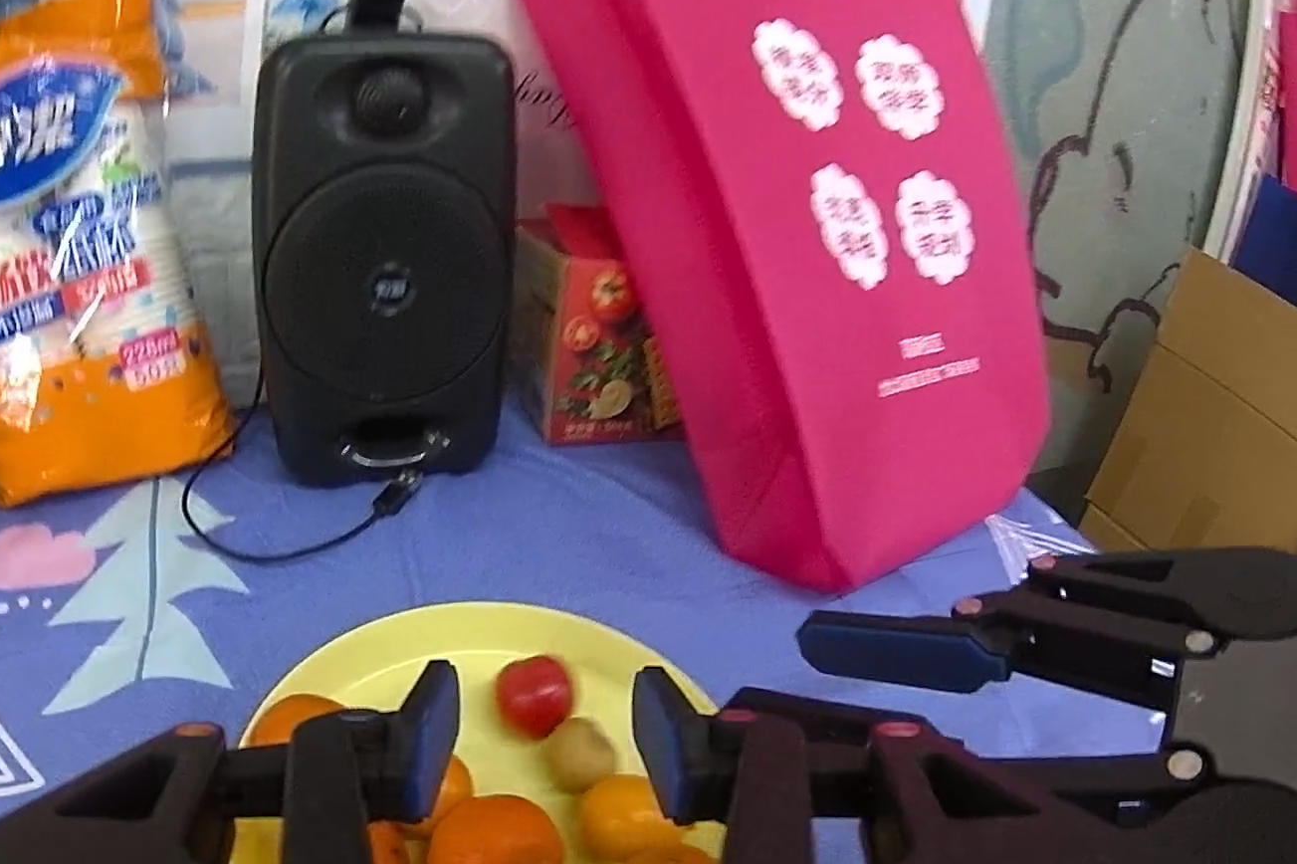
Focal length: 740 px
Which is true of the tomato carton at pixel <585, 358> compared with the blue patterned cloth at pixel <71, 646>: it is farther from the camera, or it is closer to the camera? Farther
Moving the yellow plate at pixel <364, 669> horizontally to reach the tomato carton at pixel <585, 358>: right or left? Right
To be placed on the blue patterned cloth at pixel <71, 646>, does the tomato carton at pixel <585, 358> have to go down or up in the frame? Down
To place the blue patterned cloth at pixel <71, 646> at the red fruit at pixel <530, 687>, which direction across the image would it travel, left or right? Right
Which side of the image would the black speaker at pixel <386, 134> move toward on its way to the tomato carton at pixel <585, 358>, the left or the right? Right
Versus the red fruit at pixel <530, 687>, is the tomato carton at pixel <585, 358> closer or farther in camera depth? Farther
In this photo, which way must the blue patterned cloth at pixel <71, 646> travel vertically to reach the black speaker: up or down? Up
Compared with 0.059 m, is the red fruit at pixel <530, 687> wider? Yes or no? No
